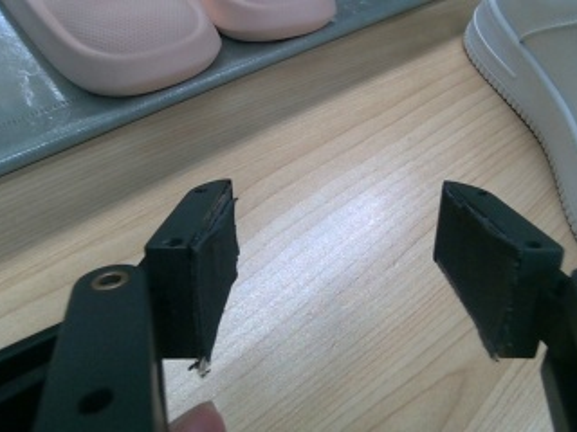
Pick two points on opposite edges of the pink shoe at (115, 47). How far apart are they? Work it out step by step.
Physical size ≈ 9.4 cm
Edge pixels: (38, 47), (219, 47)
Apparent size = 219 − 38 = 181 px
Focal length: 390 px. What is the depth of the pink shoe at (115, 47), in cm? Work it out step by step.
Distance = focal length × physical size ÷ apparent size = 390 × 9.4 ÷ 181 = 20.3 cm
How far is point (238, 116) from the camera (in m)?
0.224
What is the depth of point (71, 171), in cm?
18.9
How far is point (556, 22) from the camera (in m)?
0.214
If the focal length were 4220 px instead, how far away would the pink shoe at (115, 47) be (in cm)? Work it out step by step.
Distance = focal length × physical size ÷ apparent size = 4220 × 9.4 ÷ 181 = 219.2 cm
